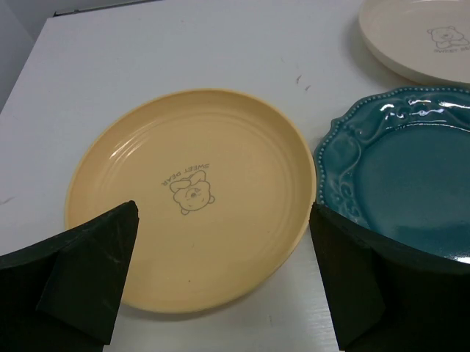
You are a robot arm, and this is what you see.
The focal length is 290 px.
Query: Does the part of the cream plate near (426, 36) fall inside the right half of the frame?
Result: yes
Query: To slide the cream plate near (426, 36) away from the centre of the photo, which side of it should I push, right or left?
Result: left
